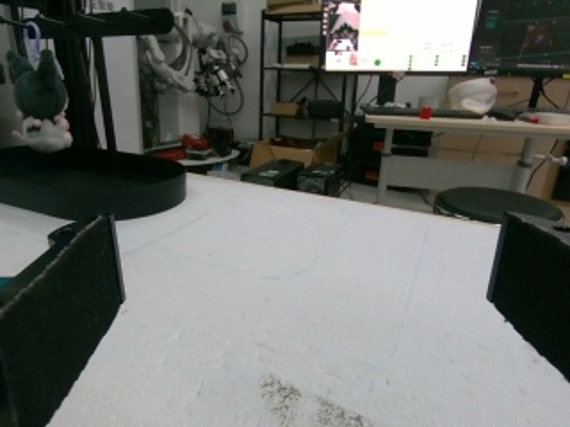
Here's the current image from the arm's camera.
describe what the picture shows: An open black gripper over a white tabletop in a cluttered lab, with a plush toy hanging from a black stand at left and shelves, a desk and monitors in the background.
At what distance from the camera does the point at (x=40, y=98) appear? 43.6 centimetres
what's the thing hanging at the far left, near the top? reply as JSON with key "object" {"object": "small dark and white plush toy"}
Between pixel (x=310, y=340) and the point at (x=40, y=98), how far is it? 42.9 centimetres
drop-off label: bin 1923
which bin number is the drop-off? The drop-off is bin 1923.
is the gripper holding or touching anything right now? No, the jaws are open with nothing between them.
